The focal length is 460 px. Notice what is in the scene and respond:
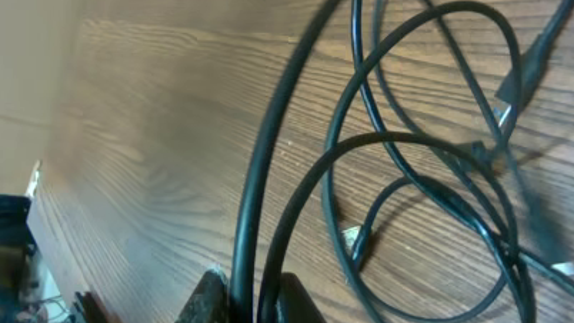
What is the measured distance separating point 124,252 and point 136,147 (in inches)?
5.06

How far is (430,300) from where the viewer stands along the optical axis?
263 millimetres

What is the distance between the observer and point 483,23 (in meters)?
0.261

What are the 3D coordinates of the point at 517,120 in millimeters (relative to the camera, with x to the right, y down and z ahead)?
(117, -21, 241)

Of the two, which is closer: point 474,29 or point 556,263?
point 556,263

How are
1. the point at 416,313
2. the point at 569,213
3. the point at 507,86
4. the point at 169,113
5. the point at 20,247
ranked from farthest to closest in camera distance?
the point at 20,247 > the point at 169,113 > the point at 416,313 > the point at 507,86 > the point at 569,213

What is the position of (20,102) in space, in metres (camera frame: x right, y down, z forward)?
(-0.513, -0.114, 0.856)

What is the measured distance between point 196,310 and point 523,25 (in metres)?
0.239

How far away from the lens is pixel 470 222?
9.83 inches

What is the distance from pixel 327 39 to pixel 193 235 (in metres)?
0.226

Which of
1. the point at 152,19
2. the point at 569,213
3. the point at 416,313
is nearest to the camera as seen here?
the point at 569,213

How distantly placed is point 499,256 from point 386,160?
8.8 centimetres

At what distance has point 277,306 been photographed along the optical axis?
0.268ft

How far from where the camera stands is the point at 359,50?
317 millimetres

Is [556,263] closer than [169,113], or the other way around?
[556,263]

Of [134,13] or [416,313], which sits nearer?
[416,313]

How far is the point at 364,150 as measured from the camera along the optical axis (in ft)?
1.017

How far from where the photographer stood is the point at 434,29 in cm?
28.4

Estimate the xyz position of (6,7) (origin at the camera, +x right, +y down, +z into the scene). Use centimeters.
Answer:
(-51.3, -28.0, 79.7)

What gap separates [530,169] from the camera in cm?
23.3

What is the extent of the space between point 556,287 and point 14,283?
154.13 inches

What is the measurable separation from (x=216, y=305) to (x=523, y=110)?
0.214m

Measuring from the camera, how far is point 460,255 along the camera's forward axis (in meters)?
0.254
